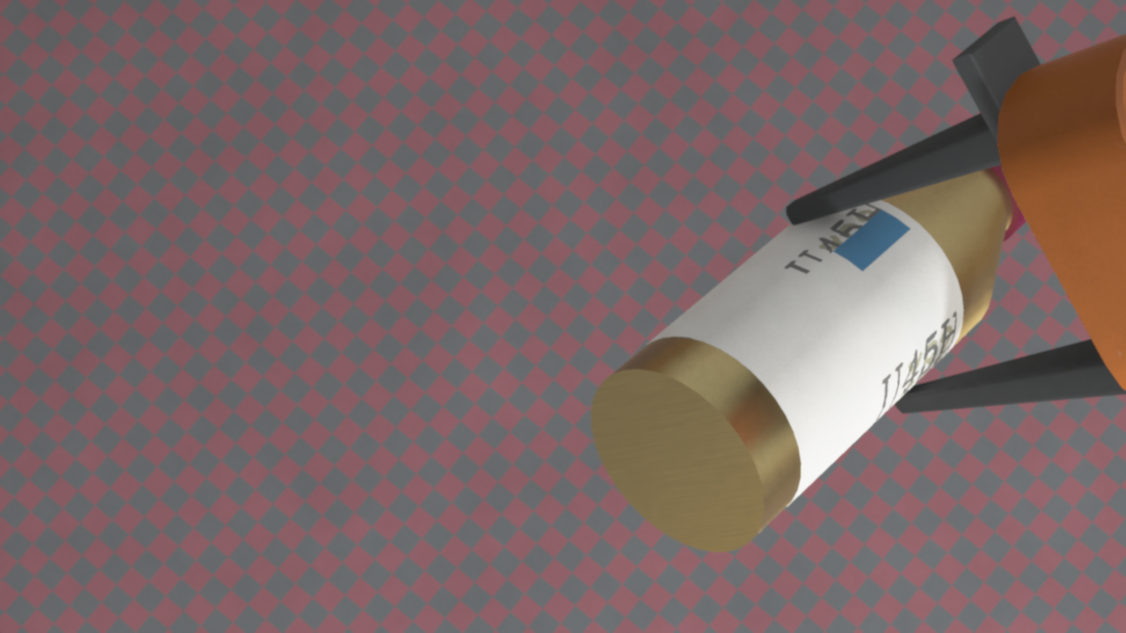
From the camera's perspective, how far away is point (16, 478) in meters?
0.913

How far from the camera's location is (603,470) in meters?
0.908

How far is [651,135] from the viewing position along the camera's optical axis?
928mm

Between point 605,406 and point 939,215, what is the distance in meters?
0.101

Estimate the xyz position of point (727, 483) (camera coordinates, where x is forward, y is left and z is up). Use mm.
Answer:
(542, -38, -39)

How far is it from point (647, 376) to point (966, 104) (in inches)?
16.62

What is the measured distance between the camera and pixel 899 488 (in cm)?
90.4

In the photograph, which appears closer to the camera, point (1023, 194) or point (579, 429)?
point (1023, 194)

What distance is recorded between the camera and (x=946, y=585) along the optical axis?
898 mm

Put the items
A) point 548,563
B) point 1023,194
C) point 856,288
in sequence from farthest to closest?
point 548,563, point 856,288, point 1023,194

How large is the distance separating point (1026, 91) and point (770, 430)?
9.6 centimetres

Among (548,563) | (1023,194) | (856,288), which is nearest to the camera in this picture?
(1023,194)

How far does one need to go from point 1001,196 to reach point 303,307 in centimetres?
37.6

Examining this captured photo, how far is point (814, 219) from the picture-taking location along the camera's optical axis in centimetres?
58.1

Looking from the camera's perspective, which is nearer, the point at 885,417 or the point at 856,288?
the point at 856,288

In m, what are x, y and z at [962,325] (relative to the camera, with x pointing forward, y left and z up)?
(0.592, -0.102, -0.002)

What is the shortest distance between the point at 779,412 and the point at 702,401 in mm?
20

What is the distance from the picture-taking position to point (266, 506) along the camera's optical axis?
90.9 centimetres

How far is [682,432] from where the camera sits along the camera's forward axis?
0.543m

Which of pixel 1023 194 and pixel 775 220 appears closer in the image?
pixel 1023 194

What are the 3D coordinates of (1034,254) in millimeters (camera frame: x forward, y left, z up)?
(917, -185, 24)

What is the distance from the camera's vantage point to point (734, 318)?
0.552m

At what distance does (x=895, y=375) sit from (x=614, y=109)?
14.90 inches
